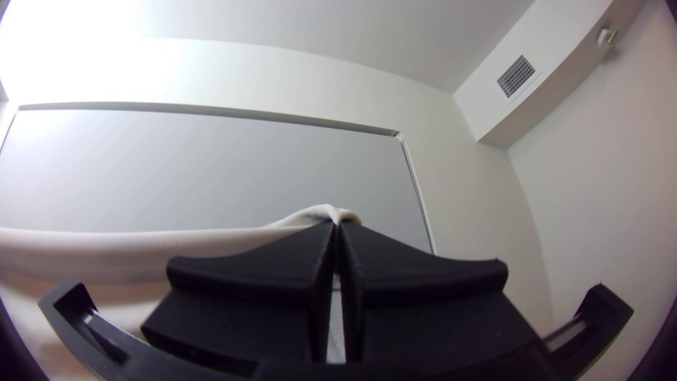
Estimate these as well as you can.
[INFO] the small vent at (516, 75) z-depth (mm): 1035
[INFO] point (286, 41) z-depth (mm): 990
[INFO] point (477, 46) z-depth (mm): 1130
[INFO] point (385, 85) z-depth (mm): 1149
